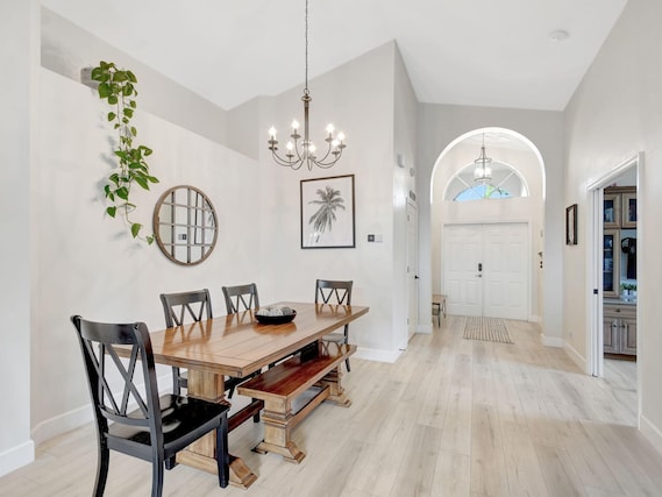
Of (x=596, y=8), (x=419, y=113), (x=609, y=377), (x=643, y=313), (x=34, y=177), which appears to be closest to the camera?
(x=34, y=177)

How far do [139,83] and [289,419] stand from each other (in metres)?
3.69

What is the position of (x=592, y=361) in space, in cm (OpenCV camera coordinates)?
(268, 116, 365)

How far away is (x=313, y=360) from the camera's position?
2764 mm

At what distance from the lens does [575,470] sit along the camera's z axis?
2.05 metres

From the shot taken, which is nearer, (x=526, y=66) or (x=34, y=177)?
(x=34, y=177)

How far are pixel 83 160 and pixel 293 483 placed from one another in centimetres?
256

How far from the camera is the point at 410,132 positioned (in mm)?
4982

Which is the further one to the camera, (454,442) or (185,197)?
(185,197)

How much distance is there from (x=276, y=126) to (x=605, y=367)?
190 inches

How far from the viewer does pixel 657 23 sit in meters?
2.35

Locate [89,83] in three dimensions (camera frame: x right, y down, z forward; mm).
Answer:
(-1860, -1271, 2766)

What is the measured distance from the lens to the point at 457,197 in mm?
7240

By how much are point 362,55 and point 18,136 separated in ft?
11.5

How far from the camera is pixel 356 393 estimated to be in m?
3.16

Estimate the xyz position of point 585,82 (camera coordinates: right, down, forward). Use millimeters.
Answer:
(2804, -1829, 3924)

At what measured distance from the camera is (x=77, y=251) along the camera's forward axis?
255 centimetres

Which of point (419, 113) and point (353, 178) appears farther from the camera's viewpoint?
point (419, 113)

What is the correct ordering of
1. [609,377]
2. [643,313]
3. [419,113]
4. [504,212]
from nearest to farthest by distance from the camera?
[643,313]
[609,377]
[419,113]
[504,212]

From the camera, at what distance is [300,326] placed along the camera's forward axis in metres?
2.45

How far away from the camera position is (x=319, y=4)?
3.43 metres

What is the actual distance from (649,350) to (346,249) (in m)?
2.82

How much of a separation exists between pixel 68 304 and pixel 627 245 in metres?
5.76
